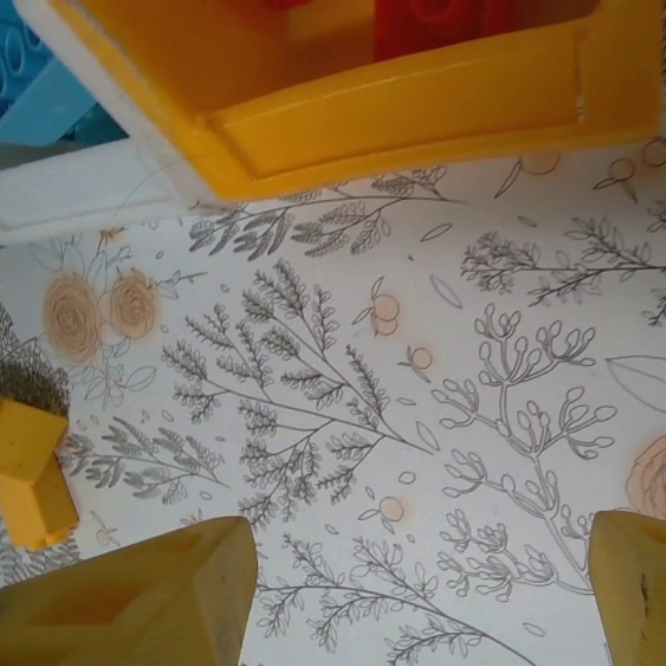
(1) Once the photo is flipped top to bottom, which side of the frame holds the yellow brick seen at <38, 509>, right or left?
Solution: left
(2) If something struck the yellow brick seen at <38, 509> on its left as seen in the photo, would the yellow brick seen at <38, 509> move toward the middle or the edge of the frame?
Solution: the middle
